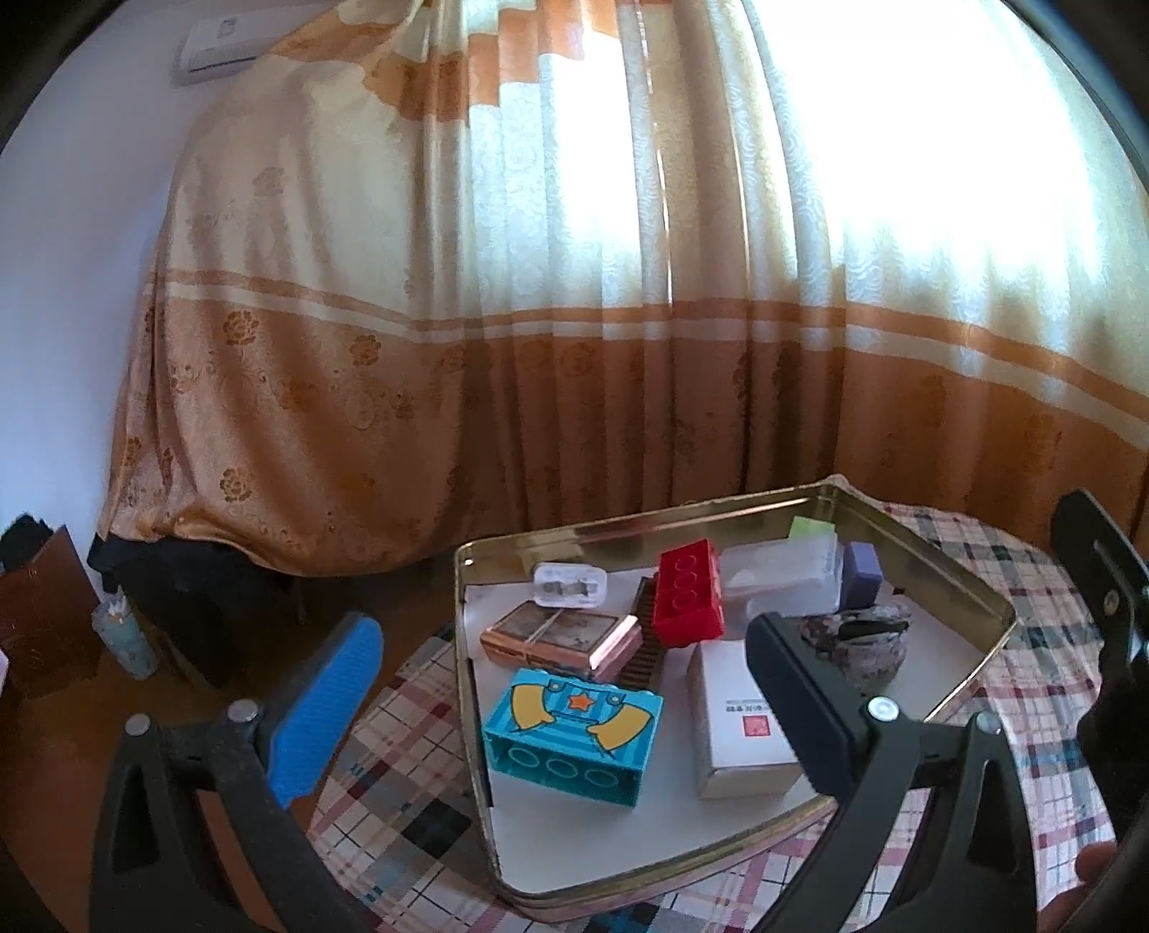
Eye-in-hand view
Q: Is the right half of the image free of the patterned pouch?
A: No
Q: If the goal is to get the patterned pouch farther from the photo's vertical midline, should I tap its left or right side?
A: Left
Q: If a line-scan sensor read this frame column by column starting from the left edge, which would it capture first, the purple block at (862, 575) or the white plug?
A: The white plug
